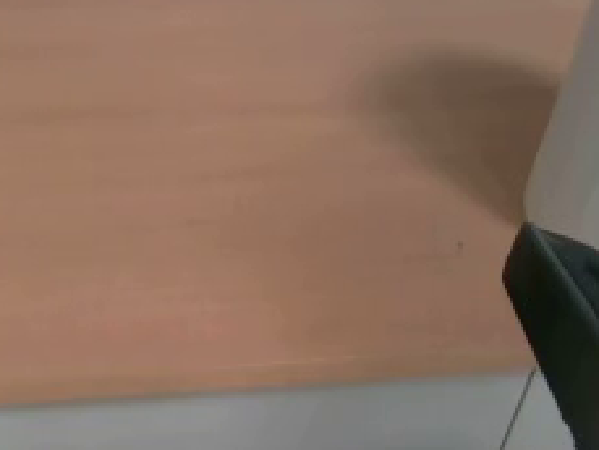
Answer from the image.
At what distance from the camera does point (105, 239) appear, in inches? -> 19.1 inches
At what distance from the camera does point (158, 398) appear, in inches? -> 16.0 inches
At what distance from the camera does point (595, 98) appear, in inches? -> 18.2 inches
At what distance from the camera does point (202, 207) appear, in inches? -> 20.4 inches
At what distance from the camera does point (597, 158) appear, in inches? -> 18.4 inches
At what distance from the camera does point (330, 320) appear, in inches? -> 17.8 inches
